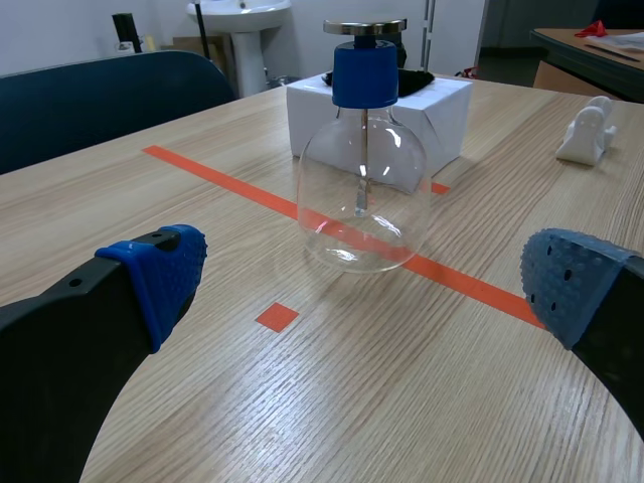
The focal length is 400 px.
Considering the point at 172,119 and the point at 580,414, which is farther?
the point at 172,119

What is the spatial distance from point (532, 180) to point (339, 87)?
0.841ft

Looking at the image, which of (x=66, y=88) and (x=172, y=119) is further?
(x=172, y=119)

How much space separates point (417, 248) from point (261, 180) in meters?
0.18

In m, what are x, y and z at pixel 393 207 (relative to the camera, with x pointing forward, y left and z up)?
(0.250, -0.043, 0.026)

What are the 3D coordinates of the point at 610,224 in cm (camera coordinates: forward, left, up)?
(32.5, -23.7, 2.0)

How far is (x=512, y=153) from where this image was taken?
0.45 meters

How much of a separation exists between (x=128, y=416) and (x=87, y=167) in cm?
33.9

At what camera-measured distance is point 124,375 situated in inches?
3.27

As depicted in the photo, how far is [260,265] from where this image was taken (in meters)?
0.29

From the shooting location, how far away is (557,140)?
0.48 m

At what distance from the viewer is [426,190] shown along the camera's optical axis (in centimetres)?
26.0

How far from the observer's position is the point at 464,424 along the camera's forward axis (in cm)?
18.8

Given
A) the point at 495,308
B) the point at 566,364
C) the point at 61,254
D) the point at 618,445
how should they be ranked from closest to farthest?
the point at 618,445 → the point at 566,364 → the point at 495,308 → the point at 61,254

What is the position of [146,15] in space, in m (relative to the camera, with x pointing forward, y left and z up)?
(2.091, 0.955, 1.246)

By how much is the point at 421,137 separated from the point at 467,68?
7.137ft

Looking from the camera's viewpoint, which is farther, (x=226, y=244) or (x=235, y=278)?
(x=226, y=244)

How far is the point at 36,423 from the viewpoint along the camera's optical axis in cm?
6.1

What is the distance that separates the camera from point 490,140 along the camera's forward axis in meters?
0.48

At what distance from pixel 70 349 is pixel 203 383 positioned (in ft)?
0.50

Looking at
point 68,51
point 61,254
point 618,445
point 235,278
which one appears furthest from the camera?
point 68,51

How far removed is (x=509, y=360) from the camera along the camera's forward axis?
21.7 centimetres
